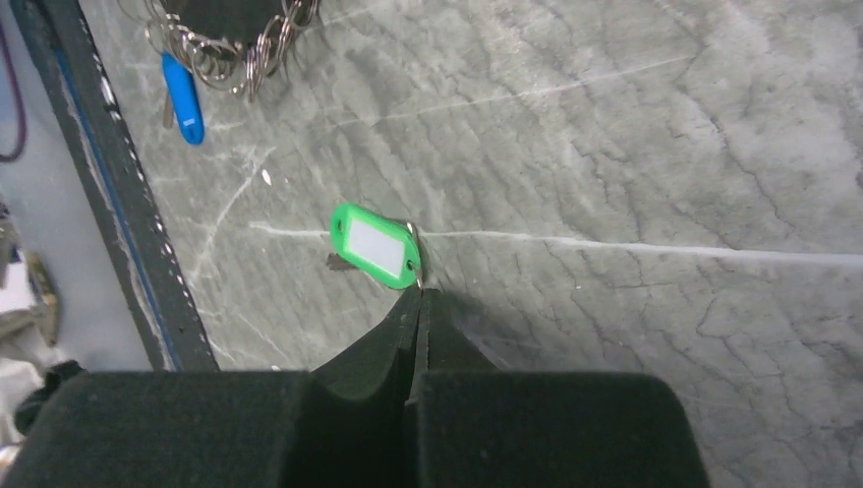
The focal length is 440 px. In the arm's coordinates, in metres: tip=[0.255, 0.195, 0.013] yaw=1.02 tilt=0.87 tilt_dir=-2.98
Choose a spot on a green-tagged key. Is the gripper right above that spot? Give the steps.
Green-tagged key: at (376, 244)
Where the gripper would land: (433, 292)
Offset right in the picture ≈ -0.022 m
Offset up in the picture ≈ 0.015 m
Picture right, in the arm's axes = (cos(yaw), sin(yaw)) = (cos(1.02), sin(1.02)) = (0.523, 0.852)
Picture up, in the arm's axes = (-sin(yaw), cos(yaw)) = (-0.852, 0.523)
Move = offset right × picture right + offset up × picture up = -0.022 × (0.523, 0.852) + 0.015 × (-0.852, 0.523) = (-0.024, -0.011) m
Target = tip + move = (0.255, 0.195) + (-0.024, -0.011) = (0.231, 0.184) m
Length of the move = √((-0.024)² + (-0.011)²) = 0.026 m
Lined up (within 0.02 m)? 0.026 ≥ 0.02, so no
